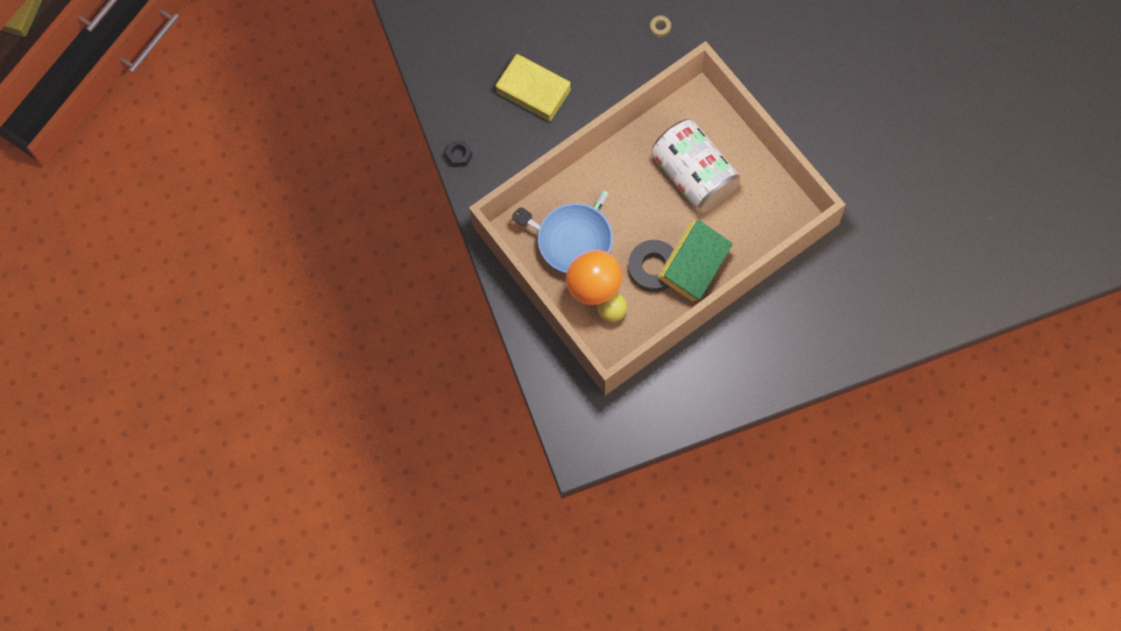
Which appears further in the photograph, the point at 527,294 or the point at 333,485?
the point at 333,485

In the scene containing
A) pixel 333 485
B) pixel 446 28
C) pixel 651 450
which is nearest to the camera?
pixel 651 450

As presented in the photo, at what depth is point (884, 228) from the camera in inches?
101.93

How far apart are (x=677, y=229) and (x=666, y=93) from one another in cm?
19.6

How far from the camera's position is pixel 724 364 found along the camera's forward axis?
253.7cm

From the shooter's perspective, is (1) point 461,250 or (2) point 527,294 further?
(1) point 461,250

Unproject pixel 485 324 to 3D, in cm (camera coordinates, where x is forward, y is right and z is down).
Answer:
(331.3, -13.0, 1.6)

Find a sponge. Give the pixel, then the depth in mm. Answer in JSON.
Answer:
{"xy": [533, 88], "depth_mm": 2631}

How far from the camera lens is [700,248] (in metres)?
2.533

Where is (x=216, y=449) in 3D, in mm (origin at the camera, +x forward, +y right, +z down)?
(3258, -589, 229)

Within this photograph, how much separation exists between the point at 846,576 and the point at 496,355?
704 millimetres

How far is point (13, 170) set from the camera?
3425 mm

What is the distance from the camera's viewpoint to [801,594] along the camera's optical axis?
10.352 feet

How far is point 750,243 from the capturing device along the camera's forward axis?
101.75 inches

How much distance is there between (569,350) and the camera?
2.548 meters

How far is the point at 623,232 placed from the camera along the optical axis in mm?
2594

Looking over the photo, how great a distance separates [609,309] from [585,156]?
240 millimetres

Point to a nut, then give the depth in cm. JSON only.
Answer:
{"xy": [457, 146], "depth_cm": 263.2}

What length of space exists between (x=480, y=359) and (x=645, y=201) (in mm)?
769
